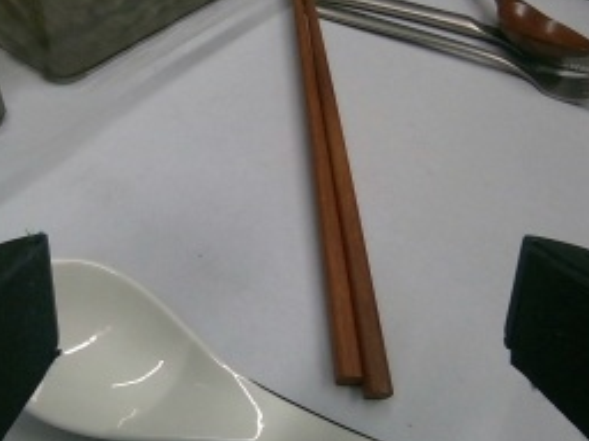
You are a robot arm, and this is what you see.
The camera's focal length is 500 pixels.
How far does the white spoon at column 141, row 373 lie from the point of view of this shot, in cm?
12.6 centimeters from the camera.
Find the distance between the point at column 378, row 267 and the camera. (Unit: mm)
The depth is 179 millimeters.
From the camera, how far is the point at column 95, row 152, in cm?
Maybe 18.5 centimeters.
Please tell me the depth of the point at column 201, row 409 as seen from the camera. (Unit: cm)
I'd estimate 12.3 centimeters.
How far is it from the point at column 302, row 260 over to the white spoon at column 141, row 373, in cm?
Best guess: 6.9 centimeters.
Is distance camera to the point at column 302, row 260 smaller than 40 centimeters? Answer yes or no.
yes
